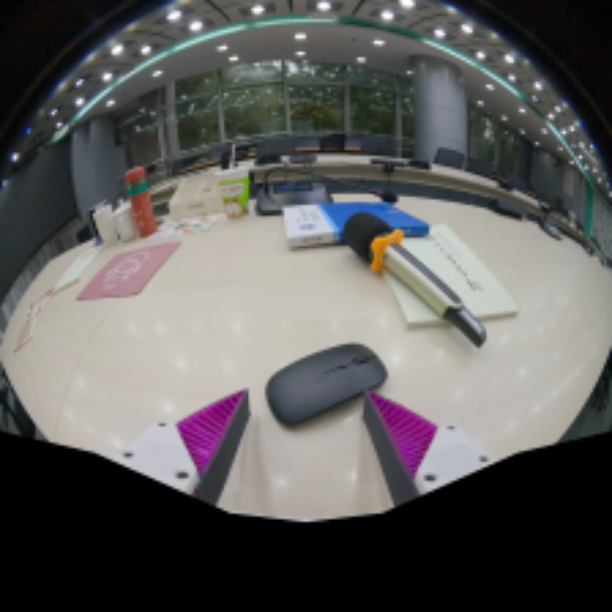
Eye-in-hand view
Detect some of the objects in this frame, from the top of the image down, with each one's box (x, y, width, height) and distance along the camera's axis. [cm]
black office chair: [320, 134, 27, 19]; 234.2 cm
black office chair: [361, 134, 35, 24]; 248.4 cm
black office chair: [257, 137, 38, 27]; 224.3 cm
black office chair: [434, 148, 30, 21]; 248.9 cm
black office chair: [464, 158, 33, 20]; 286.2 cm
red bottle: [126, 167, 30, 71]; 48.6 cm
blue and white book: [284, 202, 145, 47]; 44.5 cm
microphone: [344, 213, 142, 134]; 31.3 cm
pale green notebook: [382, 224, 134, 104]; 39.3 cm
pink paper card: [79, 243, 101, 58]; 41.2 cm
black computer mouse: [265, 344, 123, 82]; 19.5 cm

